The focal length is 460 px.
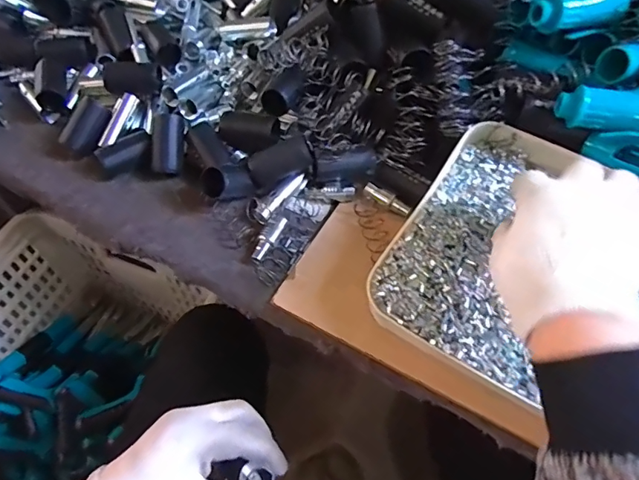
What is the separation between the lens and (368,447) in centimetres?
90.6

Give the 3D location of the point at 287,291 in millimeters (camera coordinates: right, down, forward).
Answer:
(-30, 49, 428)

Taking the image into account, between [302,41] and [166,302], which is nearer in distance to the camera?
[302,41]

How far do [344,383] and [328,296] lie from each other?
0.565 metres

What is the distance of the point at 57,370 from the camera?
0.869 m

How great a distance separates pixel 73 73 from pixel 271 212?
14.17 inches

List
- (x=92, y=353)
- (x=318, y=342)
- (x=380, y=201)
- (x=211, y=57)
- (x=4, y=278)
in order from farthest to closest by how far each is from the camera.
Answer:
(x=92, y=353)
(x=4, y=278)
(x=211, y=57)
(x=380, y=201)
(x=318, y=342)

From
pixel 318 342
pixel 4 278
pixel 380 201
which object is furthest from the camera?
pixel 4 278

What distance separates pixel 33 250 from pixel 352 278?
2.425 feet

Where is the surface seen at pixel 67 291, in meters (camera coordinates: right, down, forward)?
(-0.570, 0.117, 0.997)

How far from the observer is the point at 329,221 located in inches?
18.65

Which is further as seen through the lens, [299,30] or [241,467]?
[299,30]

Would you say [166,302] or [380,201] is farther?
[166,302]

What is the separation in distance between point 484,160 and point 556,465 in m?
0.281

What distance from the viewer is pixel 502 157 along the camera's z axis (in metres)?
0.452

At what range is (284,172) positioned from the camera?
1.562 feet

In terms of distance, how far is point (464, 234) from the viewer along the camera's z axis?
0.397 meters

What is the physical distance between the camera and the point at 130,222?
0.476 metres

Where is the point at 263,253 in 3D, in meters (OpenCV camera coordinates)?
(-0.055, 0.014, 0.441)

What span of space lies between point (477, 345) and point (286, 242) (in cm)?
19.9

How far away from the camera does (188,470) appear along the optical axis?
11.53 inches

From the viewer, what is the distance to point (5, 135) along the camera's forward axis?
56.4 centimetres

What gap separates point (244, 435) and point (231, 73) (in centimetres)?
44.0
